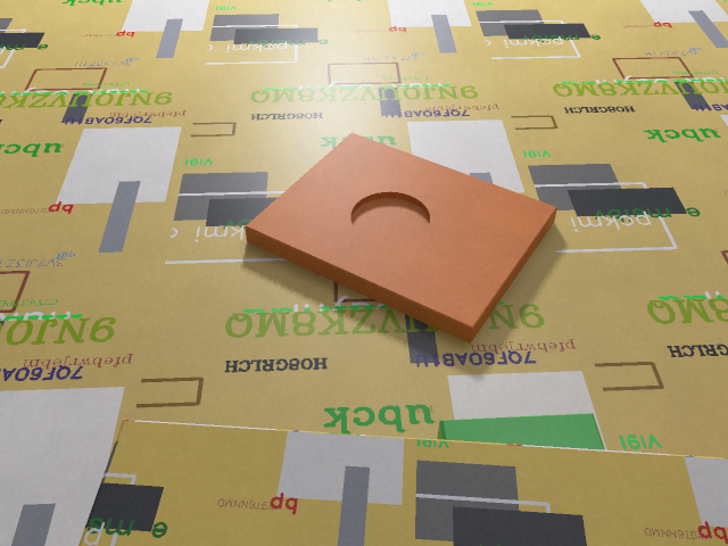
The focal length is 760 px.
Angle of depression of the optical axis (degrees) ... 44
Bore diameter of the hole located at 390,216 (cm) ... 4
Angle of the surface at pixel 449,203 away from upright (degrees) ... 90
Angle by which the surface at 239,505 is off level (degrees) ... 0
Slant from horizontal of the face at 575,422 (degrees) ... 0
